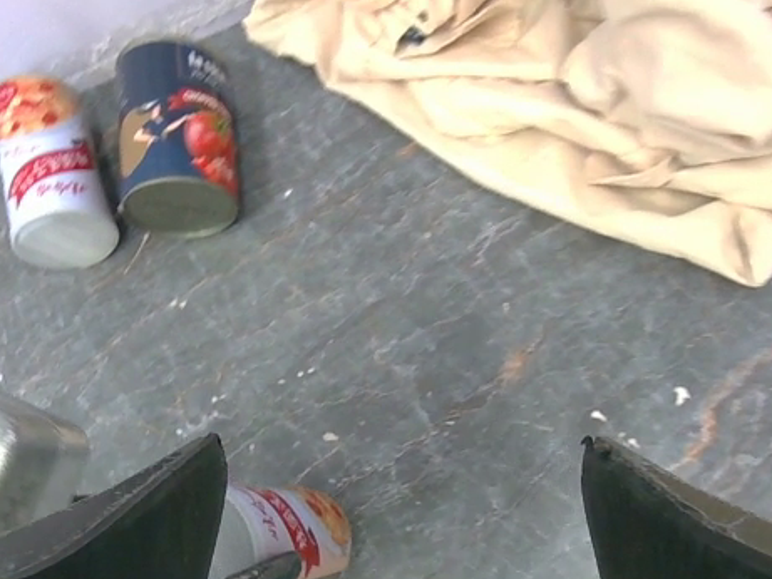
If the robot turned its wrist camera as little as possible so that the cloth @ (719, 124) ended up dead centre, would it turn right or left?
right

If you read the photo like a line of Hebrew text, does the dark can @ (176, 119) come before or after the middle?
after

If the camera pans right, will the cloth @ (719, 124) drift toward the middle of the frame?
yes

